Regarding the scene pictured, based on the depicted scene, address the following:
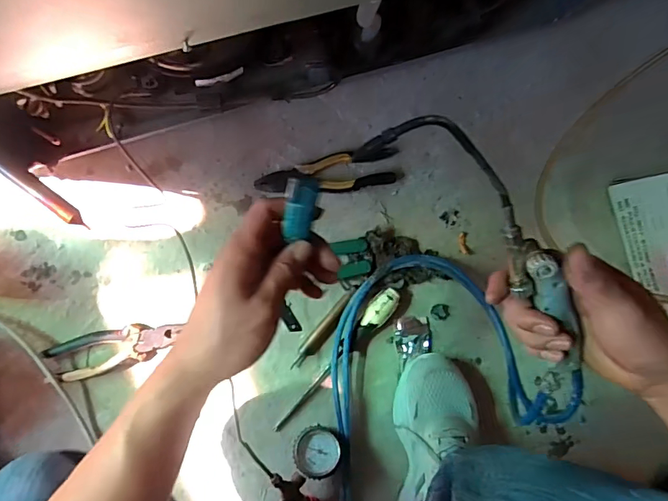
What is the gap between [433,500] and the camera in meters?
0.551

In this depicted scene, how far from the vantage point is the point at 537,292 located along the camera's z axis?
0.352 m

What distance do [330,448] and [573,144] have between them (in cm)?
52.6

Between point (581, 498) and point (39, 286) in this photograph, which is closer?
point (581, 498)

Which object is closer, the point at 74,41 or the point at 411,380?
the point at 74,41

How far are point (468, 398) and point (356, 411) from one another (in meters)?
0.156

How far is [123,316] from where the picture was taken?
595 millimetres

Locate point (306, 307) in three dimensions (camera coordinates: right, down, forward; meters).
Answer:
(-0.042, 0.082, 0.647)

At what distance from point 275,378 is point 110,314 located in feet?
0.794

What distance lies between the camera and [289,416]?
64.0 centimetres

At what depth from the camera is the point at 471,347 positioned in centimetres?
70.1

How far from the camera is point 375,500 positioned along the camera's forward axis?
65.8cm

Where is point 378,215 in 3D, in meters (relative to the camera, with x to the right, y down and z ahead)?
(0.061, -0.050, 0.656)

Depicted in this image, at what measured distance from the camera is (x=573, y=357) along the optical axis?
37.5 cm

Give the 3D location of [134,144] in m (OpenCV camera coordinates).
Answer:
(-0.265, -0.140, 0.582)

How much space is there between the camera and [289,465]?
0.634m

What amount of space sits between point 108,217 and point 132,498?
41.6 centimetres

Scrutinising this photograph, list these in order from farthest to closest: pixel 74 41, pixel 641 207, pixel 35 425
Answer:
pixel 641 207 → pixel 35 425 → pixel 74 41

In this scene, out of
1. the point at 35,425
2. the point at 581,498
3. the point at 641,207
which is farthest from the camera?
the point at 641,207

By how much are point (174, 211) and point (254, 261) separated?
13.14 inches

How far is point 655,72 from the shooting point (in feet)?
1.917

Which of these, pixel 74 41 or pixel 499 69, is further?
pixel 499 69

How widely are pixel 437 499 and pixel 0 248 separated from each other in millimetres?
635
